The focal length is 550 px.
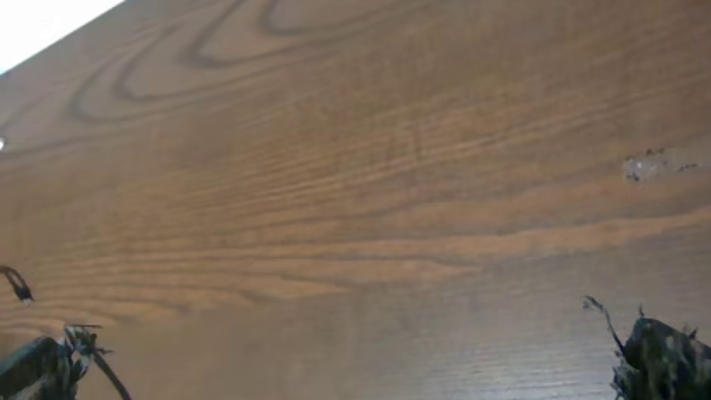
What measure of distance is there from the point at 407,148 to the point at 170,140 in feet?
0.836

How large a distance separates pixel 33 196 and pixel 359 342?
0.470 meters

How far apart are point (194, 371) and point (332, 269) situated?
0.171 metres

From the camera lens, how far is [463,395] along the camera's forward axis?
37.3cm

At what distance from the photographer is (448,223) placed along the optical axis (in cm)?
38.8

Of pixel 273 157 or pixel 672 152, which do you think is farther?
pixel 273 157

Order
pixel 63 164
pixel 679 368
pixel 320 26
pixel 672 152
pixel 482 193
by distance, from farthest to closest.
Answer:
pixel 63 164, pixel 320 26, pixel 482 193, pixel 672 152, pixel 679 368

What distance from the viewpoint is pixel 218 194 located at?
1.631 ft

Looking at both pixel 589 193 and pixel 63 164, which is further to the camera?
pixel 63 164

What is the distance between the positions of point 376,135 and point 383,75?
4.6 centimetres

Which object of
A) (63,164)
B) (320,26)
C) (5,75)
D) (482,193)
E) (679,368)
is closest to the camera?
(679,368)

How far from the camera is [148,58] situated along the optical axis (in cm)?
56.3

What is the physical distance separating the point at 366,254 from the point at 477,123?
125 millimetres

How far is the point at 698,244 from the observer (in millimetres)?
315

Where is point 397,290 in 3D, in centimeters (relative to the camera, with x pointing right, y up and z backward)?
(3.0, -6.5, -40.3)

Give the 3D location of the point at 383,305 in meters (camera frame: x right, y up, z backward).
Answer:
(0.020, -0.076, -0.406)

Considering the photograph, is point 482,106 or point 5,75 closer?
point 482,106

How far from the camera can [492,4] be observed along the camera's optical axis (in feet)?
1.265

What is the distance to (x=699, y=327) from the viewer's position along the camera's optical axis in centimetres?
31.2

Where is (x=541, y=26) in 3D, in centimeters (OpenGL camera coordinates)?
(12.4, 11.6, -36.8)

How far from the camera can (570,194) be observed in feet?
1.149

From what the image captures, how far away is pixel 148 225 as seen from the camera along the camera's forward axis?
1.767 ft

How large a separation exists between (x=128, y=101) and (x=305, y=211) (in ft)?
0.865
